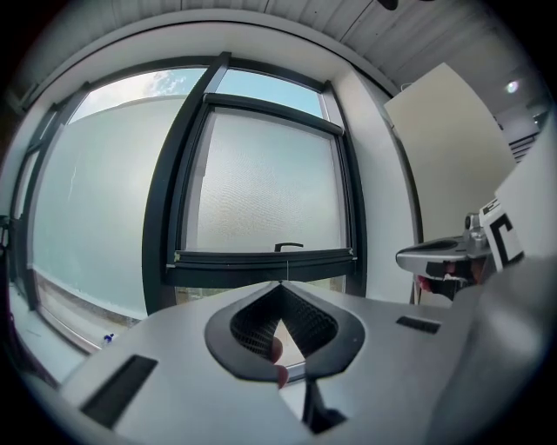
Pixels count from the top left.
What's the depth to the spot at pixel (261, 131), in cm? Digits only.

64.3

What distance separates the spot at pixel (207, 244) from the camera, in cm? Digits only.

49.3

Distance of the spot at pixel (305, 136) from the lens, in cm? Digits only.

73.7

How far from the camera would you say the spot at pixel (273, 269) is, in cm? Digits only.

50.0

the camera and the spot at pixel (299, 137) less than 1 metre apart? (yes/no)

yes

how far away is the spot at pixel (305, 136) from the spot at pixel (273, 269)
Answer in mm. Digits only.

787

